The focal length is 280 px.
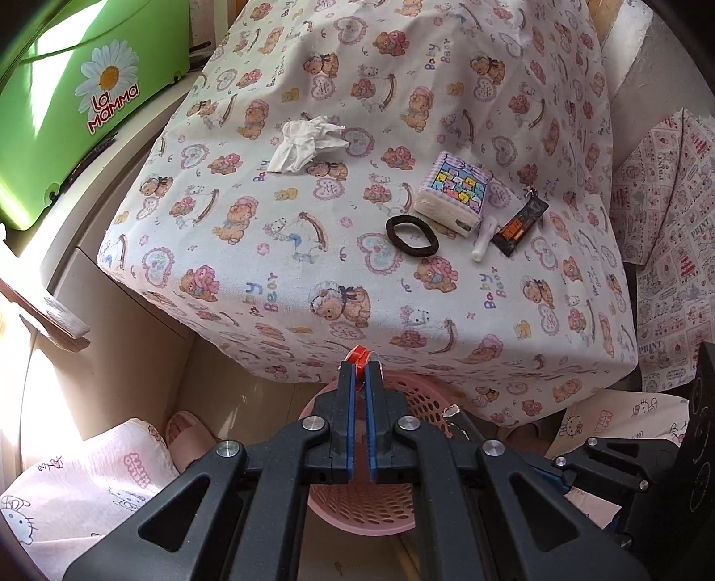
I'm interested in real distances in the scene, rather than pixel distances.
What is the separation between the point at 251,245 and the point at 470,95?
0.828ft

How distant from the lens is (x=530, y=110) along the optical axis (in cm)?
19.7

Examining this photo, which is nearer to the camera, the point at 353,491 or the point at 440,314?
the point at 440,314

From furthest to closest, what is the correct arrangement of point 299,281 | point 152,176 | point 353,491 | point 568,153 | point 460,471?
point 353,491 → point 568,153 → point 152,176 → point 299,281 → point 460,471

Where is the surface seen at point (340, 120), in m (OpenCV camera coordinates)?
(-0.015, -0.179, 0.234)

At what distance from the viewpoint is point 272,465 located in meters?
0.060

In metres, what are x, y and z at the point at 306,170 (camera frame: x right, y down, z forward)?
(-0.044, -0.114, 0.224)

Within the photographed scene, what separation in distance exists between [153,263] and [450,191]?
234mm

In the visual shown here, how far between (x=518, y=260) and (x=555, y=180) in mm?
165

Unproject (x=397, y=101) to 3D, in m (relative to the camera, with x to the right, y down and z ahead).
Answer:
(0.042, -0.197, 0.220)

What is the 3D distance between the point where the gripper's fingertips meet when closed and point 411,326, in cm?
5.7

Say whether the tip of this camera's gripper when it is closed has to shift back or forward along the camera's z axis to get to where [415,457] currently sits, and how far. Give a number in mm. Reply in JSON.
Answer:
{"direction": "back", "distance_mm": 63}

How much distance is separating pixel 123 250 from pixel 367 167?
23.2 cm

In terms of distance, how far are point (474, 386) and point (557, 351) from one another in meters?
0.203

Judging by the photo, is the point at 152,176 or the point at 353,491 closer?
the point at 152,176

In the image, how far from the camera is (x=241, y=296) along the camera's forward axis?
0.167 m

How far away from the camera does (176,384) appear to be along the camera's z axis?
0.479 m

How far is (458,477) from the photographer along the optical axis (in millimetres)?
54

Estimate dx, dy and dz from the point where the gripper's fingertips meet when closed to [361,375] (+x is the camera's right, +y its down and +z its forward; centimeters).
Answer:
(0.3, 0.0, -0.9)

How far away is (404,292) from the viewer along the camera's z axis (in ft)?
0.596

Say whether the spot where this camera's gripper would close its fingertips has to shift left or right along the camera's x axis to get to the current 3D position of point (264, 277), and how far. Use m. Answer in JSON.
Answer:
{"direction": "left", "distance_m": 0.059}

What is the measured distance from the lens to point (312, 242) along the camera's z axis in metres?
0.190

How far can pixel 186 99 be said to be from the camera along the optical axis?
0.242 m

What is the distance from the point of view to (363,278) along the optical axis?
182 millimetres

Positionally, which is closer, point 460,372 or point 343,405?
point 343,405

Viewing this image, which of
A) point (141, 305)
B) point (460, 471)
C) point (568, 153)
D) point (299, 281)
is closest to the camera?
point (460, 471)

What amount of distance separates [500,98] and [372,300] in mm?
250
